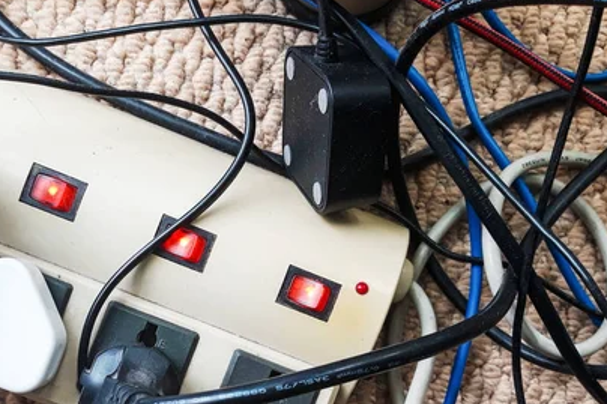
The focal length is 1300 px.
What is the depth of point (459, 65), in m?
0.485
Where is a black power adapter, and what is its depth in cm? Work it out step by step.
Location: (335, 126)
Edge pixels: (338, 42), (341, 209)
Size in the image = √((341 - 338)² + (209 - 42)²) = 167 px
Real size ≈ 5.7 cm
Depth = focal length × real size / size in the image = 1300 × 5.7 / 167 = 44.4 cm
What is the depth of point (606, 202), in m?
0.501
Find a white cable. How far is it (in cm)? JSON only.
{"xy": [427, 320], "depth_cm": 47.9}
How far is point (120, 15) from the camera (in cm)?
50.1
